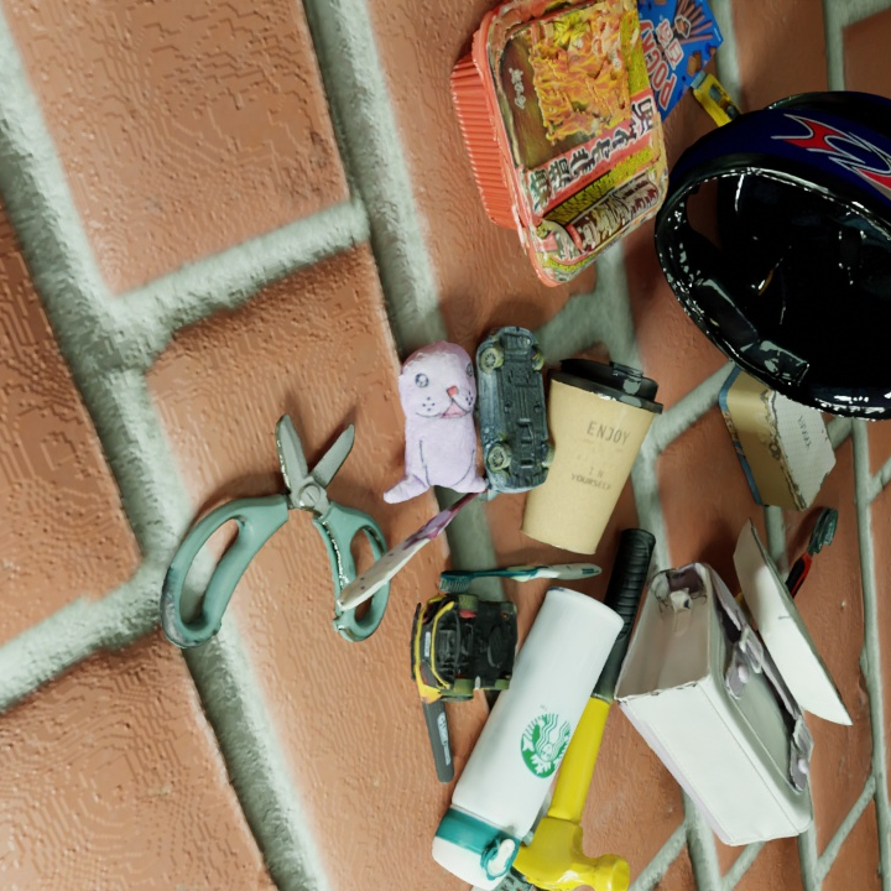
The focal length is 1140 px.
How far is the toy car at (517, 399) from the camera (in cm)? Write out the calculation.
Endpoints: (506, 326), (519, 493)
Physical span ~ 12.1 cm
Span in pixels = sqrt((519 - 506)**2 + (493 - 326)**2) = 168 px
Distance = focal length * physical span / span in pixels = 1140 * 12.1 / 168 = 82.1 cm
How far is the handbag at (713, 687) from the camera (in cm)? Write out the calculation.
Endpoints: (649, 587), (808, 828)
Physical span ~ 23.6 cm
Span in pixels = sqrt((808 - 649)**2 + (828 - 587)**2) = 289 px
Distance = focal length * physical span / span in pixels = 1140 * 23.6 / 289 = 93.1 cm
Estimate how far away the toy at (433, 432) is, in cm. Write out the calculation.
Endpoints: (444, 340), (458, 493)
Physical span ~ 10.2 cm
Span in pixels = sqrt((458 - 444)**2 + (493 - 340)**2) = 154 px
Distance = focal length * physical span / span in pixels = 1140 * 10.2 / 154 = 75.5 cm
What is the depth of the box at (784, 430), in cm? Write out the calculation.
Endpoints: (736, 366), (791, 510)
Physical span ~ 15.4 cm
Span in pixels = sqrt((791 - 736)**2 + (510 - 366)**2) = 154 px
Distance = focal length * physical span / span in pixels = 1140 * 15.4 / 154 = 114.0 cm
